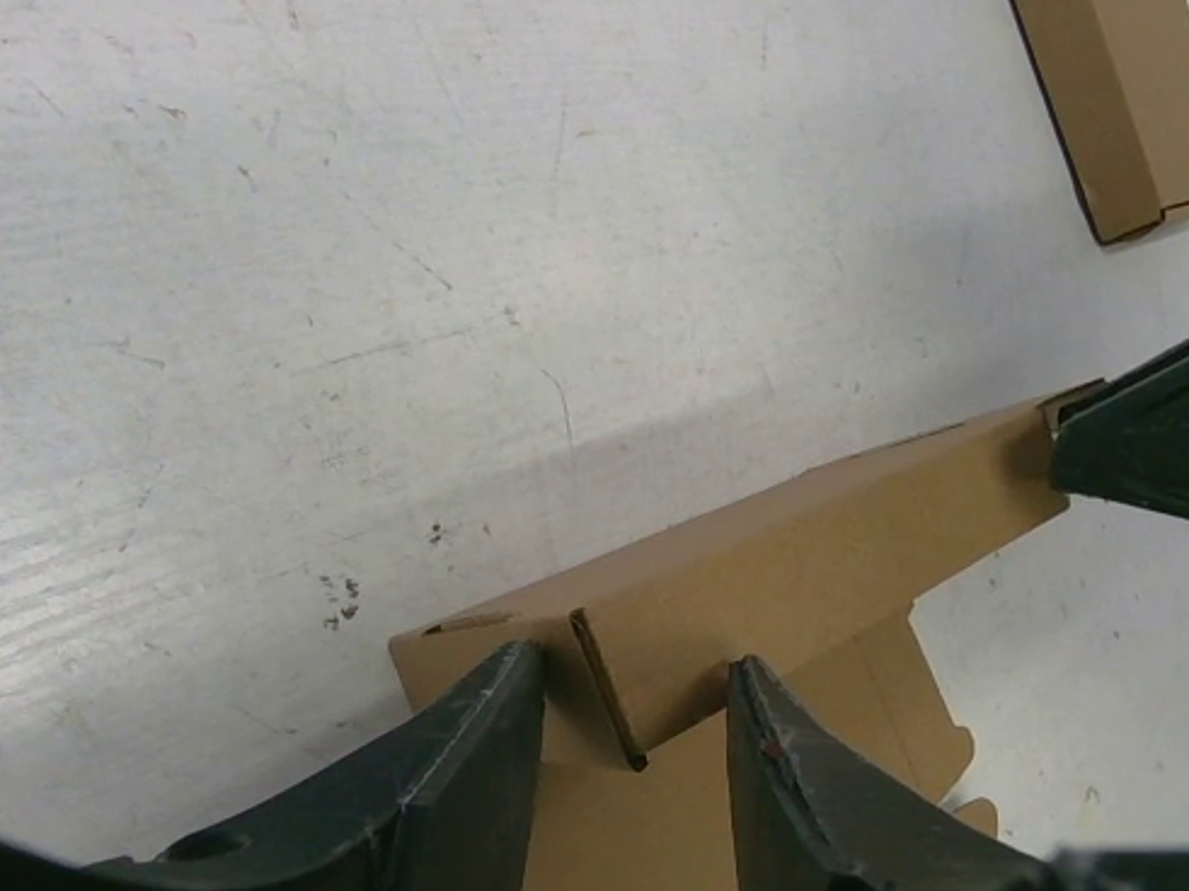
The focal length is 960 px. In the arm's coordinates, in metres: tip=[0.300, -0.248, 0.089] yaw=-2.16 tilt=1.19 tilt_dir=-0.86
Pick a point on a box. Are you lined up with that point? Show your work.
Box: pixel (1112, 42)
Going straight down, the gripper lands at: (631, 672)
Offset right in the image ≈ 0.229 m
Offset up in the image ≈ 0.255 m
Image right, in the arm's axes = (cos(yaw), sin(yaw)) = (cos(-2.16), sin(-2.16)) = (-0.556, -0.831)
Image up, in the arm's axes = (-sin(yaw), cos(yaw)) = (0.831, -0.556)
Move = offset right × image right + offset up × image up = 0.229 × (-0.556, -0.831) + 0.255 × (0.831, -0.556) = (0.085, -0.332) m
Target = tip + move = (0.300, -0.248) + (0.085, -0.332) = (0.385, -0.580) m
Distance to move = √(0.085² + (-0.332)²) = 0.343 m
Lined up (within 0.02 m)? 0.343 ≥ 0.02, so no
